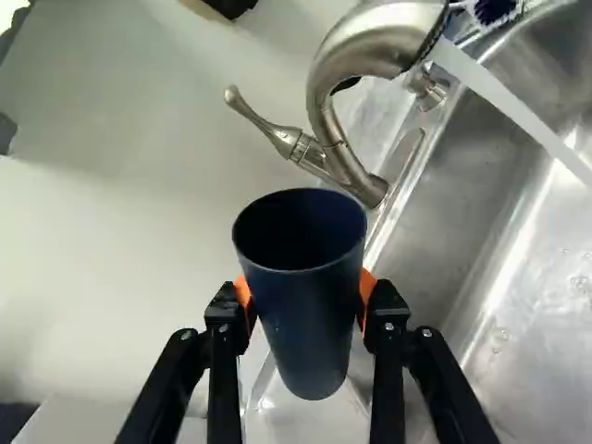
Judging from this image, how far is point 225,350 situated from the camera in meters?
0.11

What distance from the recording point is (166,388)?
3.66 inches

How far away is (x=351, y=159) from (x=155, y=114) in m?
0.31

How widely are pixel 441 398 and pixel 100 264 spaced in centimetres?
47.3

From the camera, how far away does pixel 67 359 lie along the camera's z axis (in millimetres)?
365

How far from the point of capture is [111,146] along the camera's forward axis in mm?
337

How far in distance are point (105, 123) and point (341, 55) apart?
373 millimetres

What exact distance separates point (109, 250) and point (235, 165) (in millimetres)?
248

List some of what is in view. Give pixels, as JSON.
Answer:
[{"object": "dark blue cup", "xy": [306, 324]}]

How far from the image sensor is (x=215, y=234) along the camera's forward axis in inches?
16.00

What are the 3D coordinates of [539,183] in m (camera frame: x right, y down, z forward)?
(0.383, -0.074, 0.352)

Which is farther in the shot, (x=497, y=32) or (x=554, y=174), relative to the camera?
(x=554, y=174)

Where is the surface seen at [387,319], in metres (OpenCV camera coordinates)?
(0.046, 0.050, 0.123)

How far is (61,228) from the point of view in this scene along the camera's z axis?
33.3cm

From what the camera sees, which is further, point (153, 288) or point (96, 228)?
point (153, 288)

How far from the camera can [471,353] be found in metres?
0.34

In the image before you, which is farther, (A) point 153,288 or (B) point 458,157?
(A) point 153,288

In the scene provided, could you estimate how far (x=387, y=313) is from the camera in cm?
12.4
